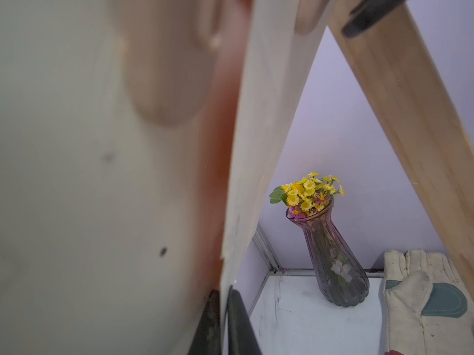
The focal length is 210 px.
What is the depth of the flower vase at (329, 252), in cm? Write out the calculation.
True size ≈ 7.9 cm
Opposite edges: (311, 261), (347, 245)
Size in pixels = √((347 - 311)² + (261 - 245)²) = 39 px
Depth = focal length · true size / size in pixels = 210 · 7.9 / 39 = 42.5 cm
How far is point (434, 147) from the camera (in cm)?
10.9
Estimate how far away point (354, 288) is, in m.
0.426
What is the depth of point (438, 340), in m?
0.314
